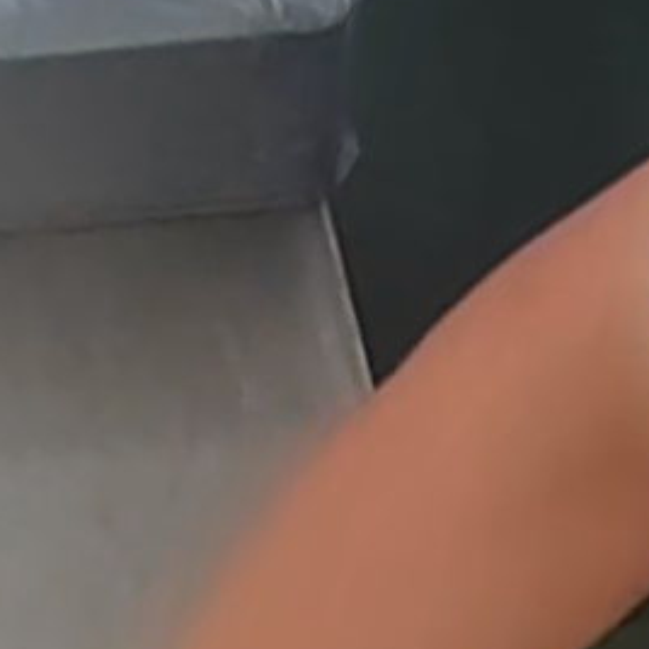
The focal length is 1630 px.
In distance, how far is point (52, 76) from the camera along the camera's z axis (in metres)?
0.722

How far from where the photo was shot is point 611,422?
0.436 metres

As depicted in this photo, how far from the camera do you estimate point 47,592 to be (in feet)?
2.331

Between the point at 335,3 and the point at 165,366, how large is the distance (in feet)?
0.615

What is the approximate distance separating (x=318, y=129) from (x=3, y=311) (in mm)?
176

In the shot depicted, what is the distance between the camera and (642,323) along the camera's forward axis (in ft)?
1.387

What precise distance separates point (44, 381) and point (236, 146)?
5.69 inches

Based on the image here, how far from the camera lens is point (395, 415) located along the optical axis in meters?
0.468

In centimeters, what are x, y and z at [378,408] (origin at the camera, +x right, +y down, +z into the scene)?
(1.6, 2.4, 47.0)

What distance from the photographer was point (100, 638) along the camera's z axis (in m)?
0.696

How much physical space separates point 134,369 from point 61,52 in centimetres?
15.6

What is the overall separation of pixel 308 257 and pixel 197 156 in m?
0.077

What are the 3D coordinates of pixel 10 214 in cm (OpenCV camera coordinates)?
(-15.4, -5.4, 79.4)

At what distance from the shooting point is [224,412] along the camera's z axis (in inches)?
30.09

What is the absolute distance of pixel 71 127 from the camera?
753 mm

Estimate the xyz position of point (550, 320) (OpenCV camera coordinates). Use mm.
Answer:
(60, -1, 437)

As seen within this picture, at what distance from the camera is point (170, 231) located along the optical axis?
808 mm
